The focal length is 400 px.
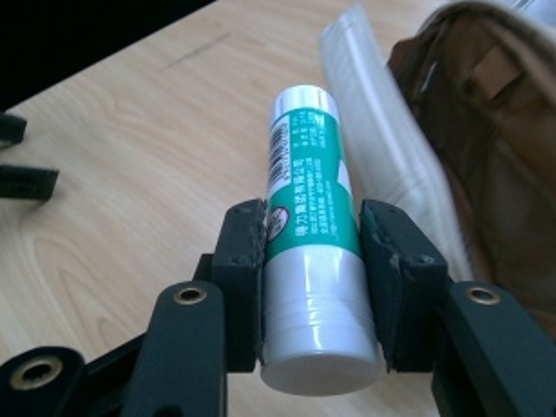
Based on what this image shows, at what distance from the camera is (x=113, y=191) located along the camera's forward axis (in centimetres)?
29.8

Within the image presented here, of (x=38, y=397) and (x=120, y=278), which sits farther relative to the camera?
(x=120, y=278)

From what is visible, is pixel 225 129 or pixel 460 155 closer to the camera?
pixel 460 155

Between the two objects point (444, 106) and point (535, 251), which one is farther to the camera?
point (444, 106)

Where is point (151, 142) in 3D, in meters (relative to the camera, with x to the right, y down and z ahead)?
(-0.106, -0.055, 0.328)

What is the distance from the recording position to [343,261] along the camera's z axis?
0.281 ft

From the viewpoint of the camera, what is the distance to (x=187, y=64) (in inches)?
15.71

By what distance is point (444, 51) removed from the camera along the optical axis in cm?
25.4

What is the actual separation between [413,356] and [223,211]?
213 mm

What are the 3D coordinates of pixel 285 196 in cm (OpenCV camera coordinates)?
(0.2, -0.3, 10.3)

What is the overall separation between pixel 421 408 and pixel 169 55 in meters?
0.388

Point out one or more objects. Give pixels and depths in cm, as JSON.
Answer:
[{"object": "pencil case", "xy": [522, 173], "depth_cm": 20.1}]

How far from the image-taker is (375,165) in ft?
0.539

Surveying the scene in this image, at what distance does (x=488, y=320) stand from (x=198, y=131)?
0.301 meters

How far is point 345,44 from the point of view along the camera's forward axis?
0.658ft

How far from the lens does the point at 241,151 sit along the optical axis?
0.313 metres

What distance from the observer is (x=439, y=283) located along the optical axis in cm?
7.0

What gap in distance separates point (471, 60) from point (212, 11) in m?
0.338
